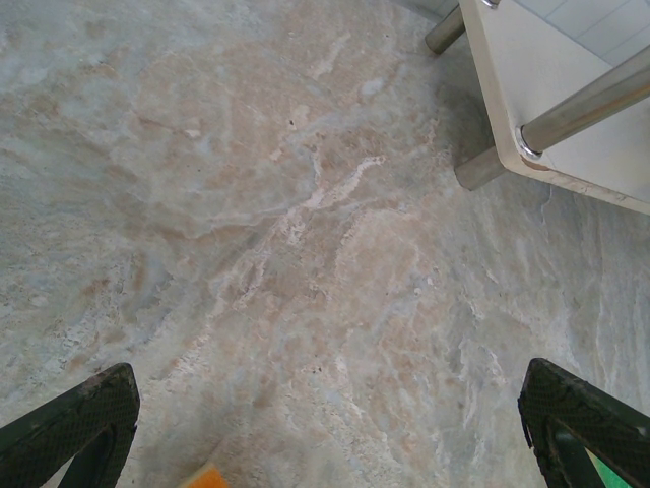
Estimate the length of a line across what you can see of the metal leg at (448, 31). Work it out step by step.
True span ≈ 2.4 cm
Opposite edges: (439, 22), (457, 39)
Span in the image = √((457 − 439)² + (39 − 22)²) = 25 px
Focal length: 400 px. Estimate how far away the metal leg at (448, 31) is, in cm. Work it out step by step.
Depth = focal length × true span / span in the image = 400 × 2.4 / 25 = 38.4 cm
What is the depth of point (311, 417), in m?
0.218
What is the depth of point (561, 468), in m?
0.081
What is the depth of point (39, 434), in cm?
6.4
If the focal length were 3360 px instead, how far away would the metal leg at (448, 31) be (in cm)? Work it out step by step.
Depth = focal length × true span / span in the image = 3360 × 2.4 / 25 = 322.6 cm
